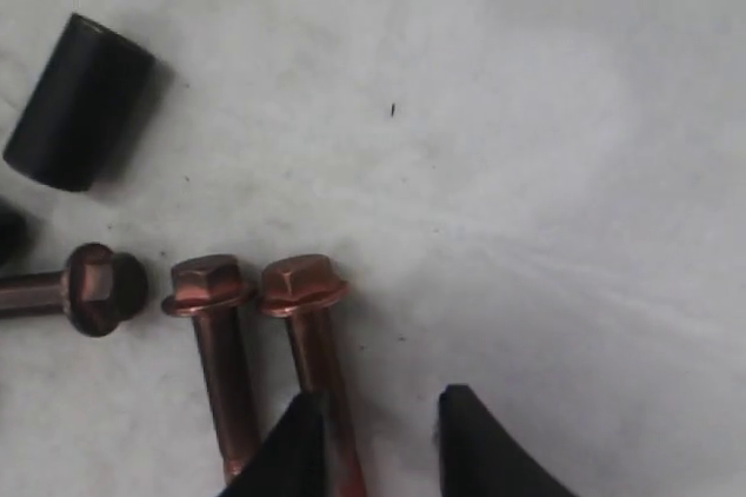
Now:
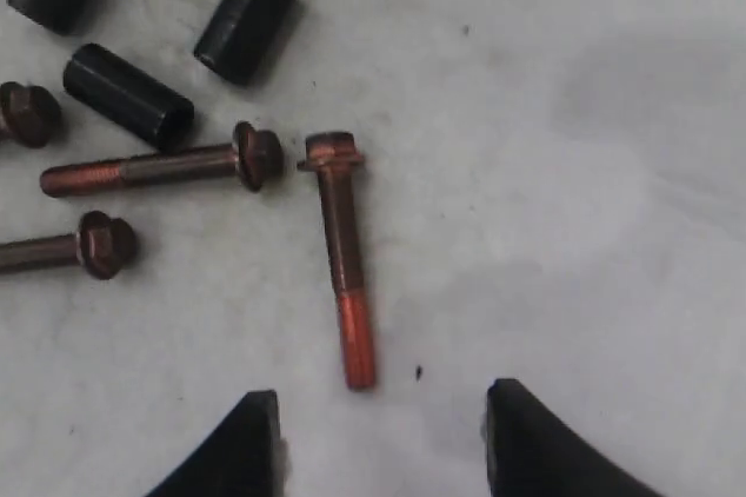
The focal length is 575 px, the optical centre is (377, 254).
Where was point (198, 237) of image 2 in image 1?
[46, 376]
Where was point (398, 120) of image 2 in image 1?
[302, 228]
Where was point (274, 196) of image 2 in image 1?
[143, 324]
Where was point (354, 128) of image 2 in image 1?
[244, 242]
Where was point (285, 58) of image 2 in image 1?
[145, 142]
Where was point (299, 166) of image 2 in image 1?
[165, 305]
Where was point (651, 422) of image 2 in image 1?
out of view
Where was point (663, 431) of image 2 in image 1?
out of view
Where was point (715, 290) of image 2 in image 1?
out of view
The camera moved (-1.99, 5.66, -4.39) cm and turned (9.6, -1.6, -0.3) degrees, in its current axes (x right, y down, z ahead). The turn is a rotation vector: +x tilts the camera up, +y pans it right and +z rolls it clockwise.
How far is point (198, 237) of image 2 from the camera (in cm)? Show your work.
Same point in image 1: (46, 376)
Lens distortion: small
With the camera's turn undone = (46, 376) rotated by (-9.6, 1.6, 0.3) degrees = (50, 477)
Parallax in y = 477 - 237 = 240 px
Pixels from centre = 477 - 254 = 223 px
Depth = (focal length * move down - pixels from centre * move ahead) / parallax = (575 * 5.66 - 223 * (-4.39)) / 240 = (3254.5 - (-978.97)) / 240 = 4233.47 / 240 = 17.6 cm
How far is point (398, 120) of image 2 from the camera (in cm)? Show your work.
Same point in image 1: (302, 228)
Lens distortion: small
With the camera's turn undone = (302, 228) rotated by (-9.6, 1.6, 0.3) degrees = (318, 324)
Parallax in y = 324 - 120 = 204 px
Pixels from centre = 324 - 254 = 70 px
Depth = (focal length * move down - pixels from centre * move ahead) / parallax = (575 * 5.66 - 70 * (-4.39)) / 204 = (3254.5 - (-307.3)) / 204 = 3561.8 / 204 = 17.5 cm
